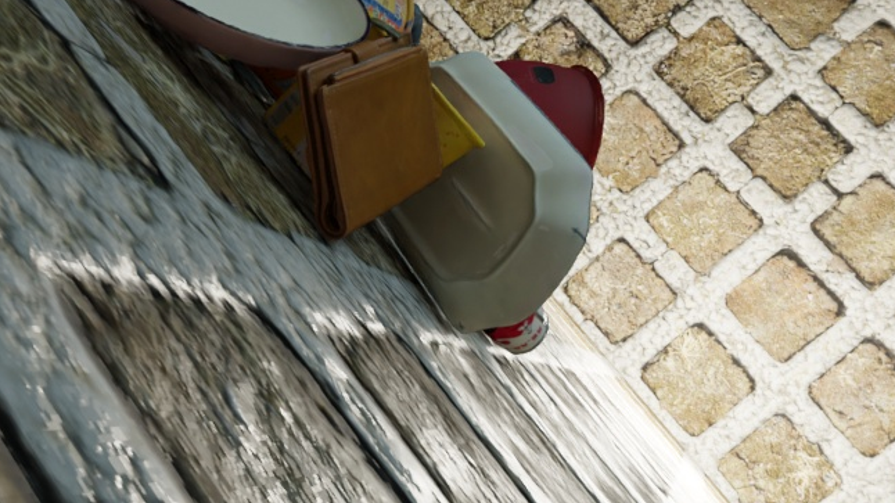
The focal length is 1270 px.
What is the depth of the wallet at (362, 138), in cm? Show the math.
Edges: (366, 40), (365, 225)
True span ≈ 11.6 cm
Span in the image = sqrt((366 - 365)^2 + (225 - 40)^2) = 185 px
Distance from the camera = focal length * true span / span in the image = 1270 * 11.6 / 185 = 79.6 cm
